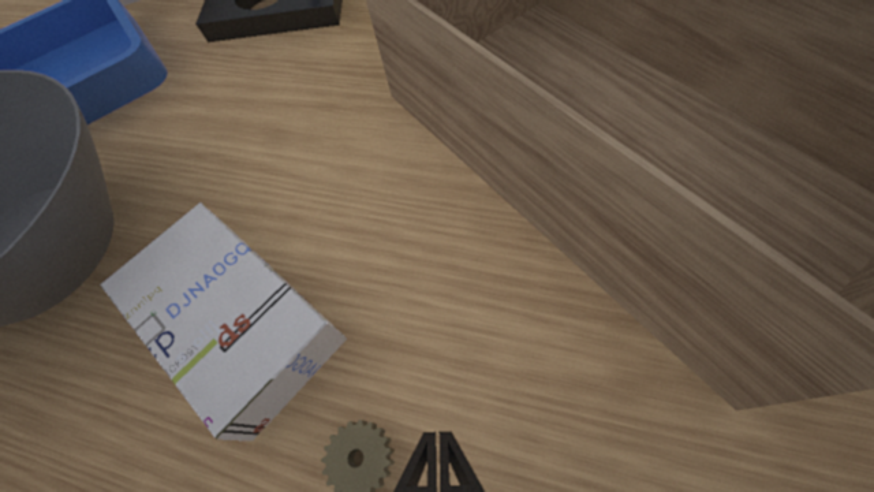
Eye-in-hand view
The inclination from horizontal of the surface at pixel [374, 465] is 0 deg.
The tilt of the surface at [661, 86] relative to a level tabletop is 0 deg.
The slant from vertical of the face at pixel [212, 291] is 90 deg.
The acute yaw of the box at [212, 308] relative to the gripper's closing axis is 42 deg.
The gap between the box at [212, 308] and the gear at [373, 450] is 29 mm.
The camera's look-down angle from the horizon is 62 deg.
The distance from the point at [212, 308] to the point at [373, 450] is 98 mm.
